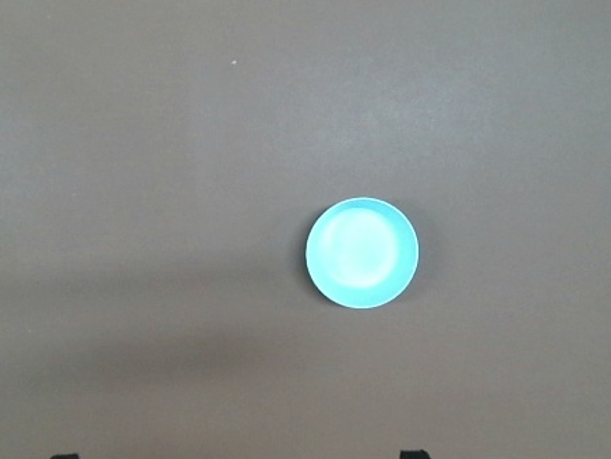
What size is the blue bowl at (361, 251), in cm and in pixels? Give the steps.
True size ≈ 12.2 cm
Edge pixels: (322, 292), (401, 214)
Apparent size = √((401 - 322)² + (292 - 214)²) = 111 px
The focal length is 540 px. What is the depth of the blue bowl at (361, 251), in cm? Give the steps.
Distance from the camera = focal length × true size / apparent size = 540 × 12.2 / 111 = 59.4 cm
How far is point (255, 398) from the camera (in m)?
0.647
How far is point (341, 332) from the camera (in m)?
0.631
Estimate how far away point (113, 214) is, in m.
0.620
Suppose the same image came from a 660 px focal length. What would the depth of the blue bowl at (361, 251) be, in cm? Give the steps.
Distance from the camera = focal length × true size / apparent size = 660 × 12.2 / 111 = 72.5 cm
